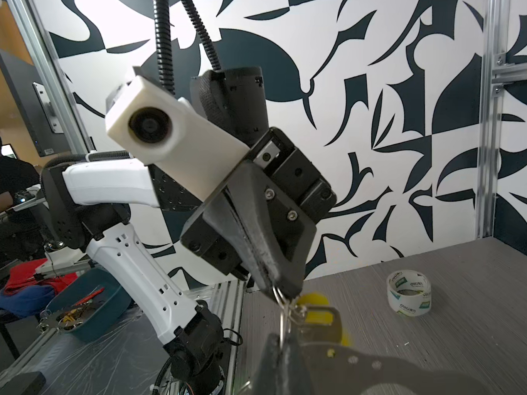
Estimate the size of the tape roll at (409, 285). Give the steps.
True size ≈ 9.9 cm
Opposite edges: (409, 270), (409, 316)
Apparent size = 316 − 270 = 46 px
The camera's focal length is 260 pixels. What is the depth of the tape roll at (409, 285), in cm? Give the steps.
Depth = focal length × true size ÷ apparent size = 260 × 9.9 ÷ 46 = 56.0 cm
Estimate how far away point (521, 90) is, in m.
0.597
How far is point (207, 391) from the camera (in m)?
0.452
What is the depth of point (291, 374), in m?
0.073
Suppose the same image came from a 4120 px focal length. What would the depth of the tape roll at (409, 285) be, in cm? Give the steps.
Depth = focal length × true size ÷ apparent size = 4120 × 9.9 ÷ 46 = 886.7 cm
